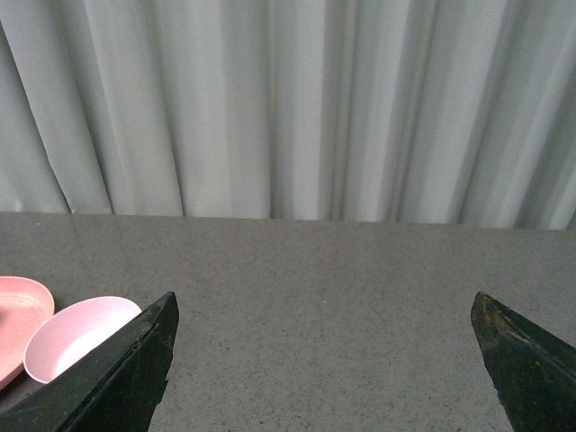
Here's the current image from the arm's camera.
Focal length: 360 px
I want to know how far the spot at (209, 187) is from the camera. Reply in plain English.
Approximately 690mm.
Let me know the depth of the spot at (54, 236). Reply in plain English.
The depth is 659mm.
between the spot at (557, 382) and the spot at (372, 328) which is further from camera
Reply in plain English.
Farther: the spot at (372, 328)
depth check: the spot at (33, 190) beyond the spot at (200, 22)?
Yes.
In the actual world, the spot at (372, 328) is how far from the spot at (54, 236)? Reply in plain English.
Best guess: 586mm.
